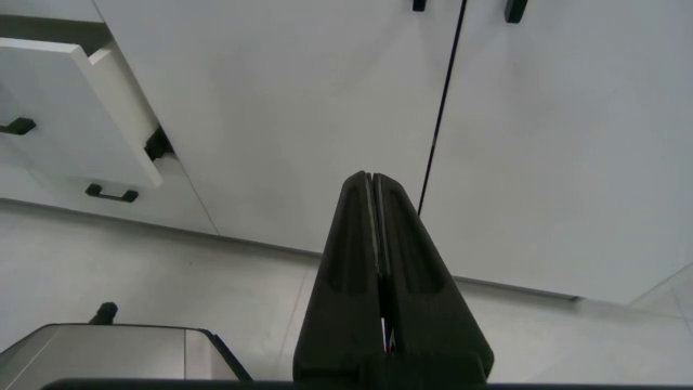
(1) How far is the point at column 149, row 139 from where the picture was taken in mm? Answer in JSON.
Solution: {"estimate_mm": 547}
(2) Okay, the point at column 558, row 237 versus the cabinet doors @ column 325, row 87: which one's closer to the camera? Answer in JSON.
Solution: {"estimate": "cabinet doors @ column 325, row 87"}
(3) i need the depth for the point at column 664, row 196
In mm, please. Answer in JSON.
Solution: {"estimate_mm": 471}
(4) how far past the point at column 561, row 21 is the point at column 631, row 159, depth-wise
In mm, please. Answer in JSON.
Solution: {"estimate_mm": 104}
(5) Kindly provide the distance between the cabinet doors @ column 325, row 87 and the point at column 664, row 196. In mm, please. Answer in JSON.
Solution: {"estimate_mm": 476}
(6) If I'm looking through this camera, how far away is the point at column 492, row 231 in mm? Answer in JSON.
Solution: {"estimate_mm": 606}
